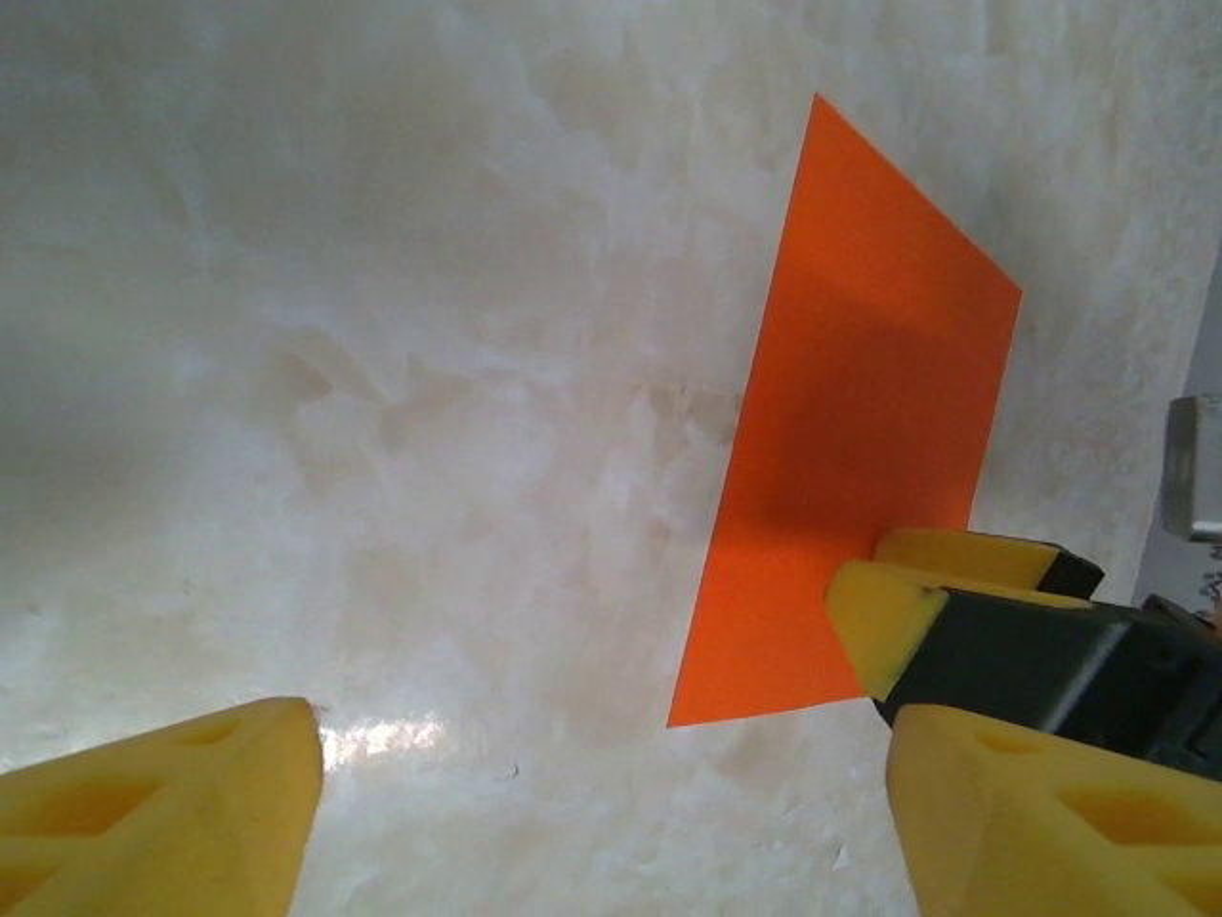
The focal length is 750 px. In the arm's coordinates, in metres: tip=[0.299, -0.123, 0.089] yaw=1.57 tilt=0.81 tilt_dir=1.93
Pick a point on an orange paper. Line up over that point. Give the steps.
Orange paper: at (888, 316)
Where the gripper would land: (336, 584)
Error right in the picture: about 0.210 m
Error up in the picture: about 0.052 m
Picture right, in the arm's axes = (cos(yaw), sin(yaw)) = (cos(1.57), sin(1.57)) = (0.001, 1.000)
Picture up, in the arm's axes = (-sin(yaw), cos(yaw)) = (-1.000, 0.001)
Move = error right * picture right + error up * picture up = 0.210 * (0.001, 1.000) + 0.052 * (-1.000, 0.001) = (-0.052, 0.210) m
New position = tip + move = (0.299, -0.123) + (-0.052, 0.210) = (0.247, 0.087) m
Length of the move = sqrt((-0.052)^2 + 0.210^2) = 0.216 m
Lined up already (within 0.02 m)? 0.216 >= 0.02, so no
